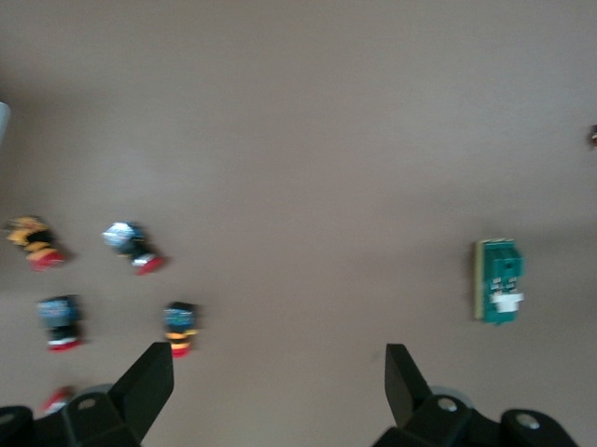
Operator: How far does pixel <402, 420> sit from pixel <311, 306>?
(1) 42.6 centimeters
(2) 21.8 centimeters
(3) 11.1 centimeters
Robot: 1
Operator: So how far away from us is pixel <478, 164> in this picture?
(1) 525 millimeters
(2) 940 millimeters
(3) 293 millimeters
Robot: 1
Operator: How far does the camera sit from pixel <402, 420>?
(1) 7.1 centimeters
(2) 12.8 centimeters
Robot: 2
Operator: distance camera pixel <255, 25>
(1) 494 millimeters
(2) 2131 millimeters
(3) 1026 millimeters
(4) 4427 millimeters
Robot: 1
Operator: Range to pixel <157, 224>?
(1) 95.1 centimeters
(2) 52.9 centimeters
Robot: 2
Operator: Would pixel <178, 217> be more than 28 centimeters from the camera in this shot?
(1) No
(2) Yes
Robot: 2
